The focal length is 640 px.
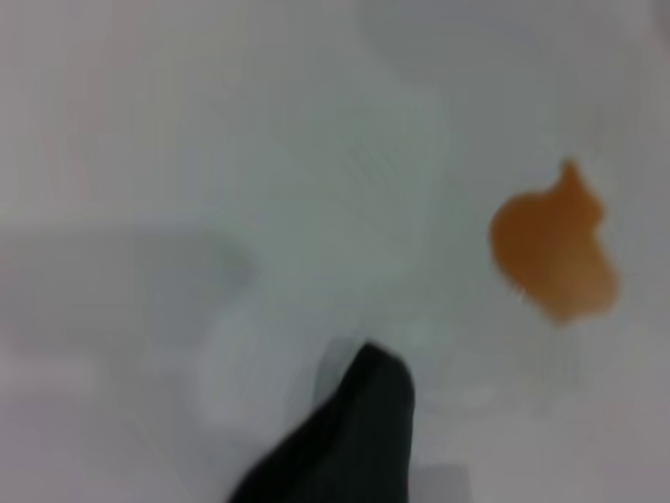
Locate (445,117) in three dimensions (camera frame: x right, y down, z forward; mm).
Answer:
(56, -65, 303)

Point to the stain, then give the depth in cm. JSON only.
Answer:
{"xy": [555, 252], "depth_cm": 29.6}

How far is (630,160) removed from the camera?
1.041 ft

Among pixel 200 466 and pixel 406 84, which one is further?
pixel 406 84

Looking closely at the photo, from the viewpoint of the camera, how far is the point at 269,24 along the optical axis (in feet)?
0.98

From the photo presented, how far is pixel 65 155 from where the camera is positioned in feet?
0.87

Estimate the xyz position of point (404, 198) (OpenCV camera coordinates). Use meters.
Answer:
(0.035, -0.025, 0.289)

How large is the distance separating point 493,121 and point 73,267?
0.657ft

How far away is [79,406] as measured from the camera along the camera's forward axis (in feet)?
0.79

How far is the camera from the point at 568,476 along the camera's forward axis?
0.900 ft

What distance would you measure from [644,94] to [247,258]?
22.1cm

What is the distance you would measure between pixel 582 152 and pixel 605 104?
32 mm

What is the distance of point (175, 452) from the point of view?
0.24 meters

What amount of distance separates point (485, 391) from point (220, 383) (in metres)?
0.11

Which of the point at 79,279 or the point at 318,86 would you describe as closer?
the point at 79,279

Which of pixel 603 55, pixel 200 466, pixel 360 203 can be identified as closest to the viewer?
pixel 200 466

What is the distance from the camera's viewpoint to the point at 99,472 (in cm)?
23.8

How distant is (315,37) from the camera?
30.1 centimetres
